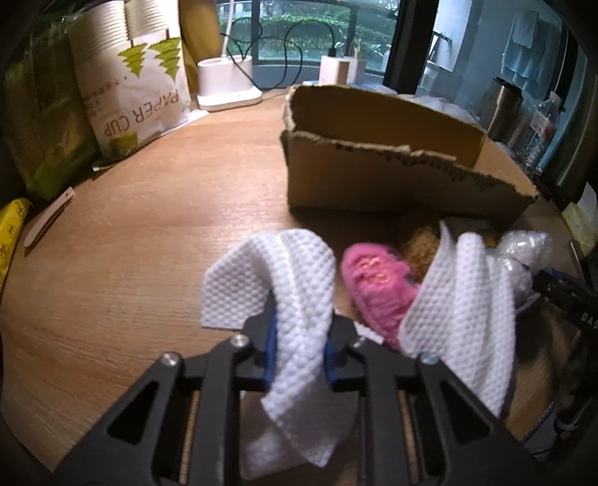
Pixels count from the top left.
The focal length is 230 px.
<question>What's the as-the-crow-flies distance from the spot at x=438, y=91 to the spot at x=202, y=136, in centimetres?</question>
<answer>About 225.6 cm</answer>
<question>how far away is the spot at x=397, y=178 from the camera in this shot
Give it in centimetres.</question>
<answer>About 14.2 cm</answer>
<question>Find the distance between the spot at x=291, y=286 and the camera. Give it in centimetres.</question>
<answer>About 10.0 cm</answer>
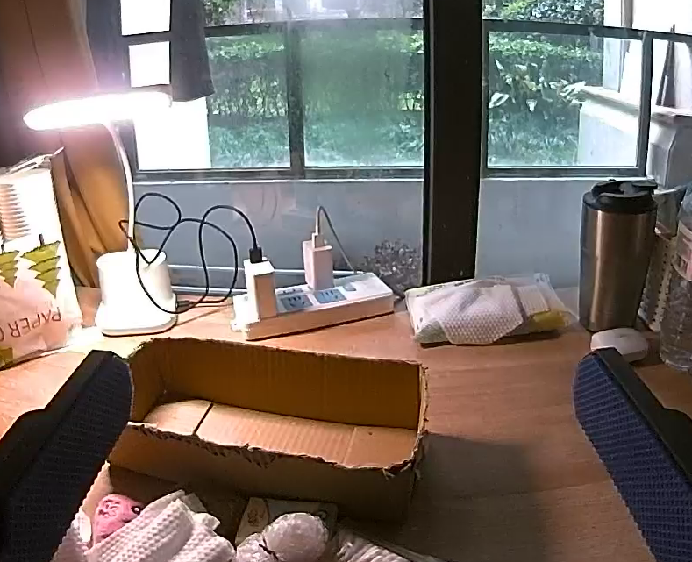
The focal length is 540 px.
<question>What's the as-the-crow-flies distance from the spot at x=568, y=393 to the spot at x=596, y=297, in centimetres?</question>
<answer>About 13.9 cm</answer>
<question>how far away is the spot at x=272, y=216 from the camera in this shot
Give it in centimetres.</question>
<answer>About 80.3 cm</answer>
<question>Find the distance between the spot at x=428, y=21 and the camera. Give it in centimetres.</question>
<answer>About 63.9 cm</answer>
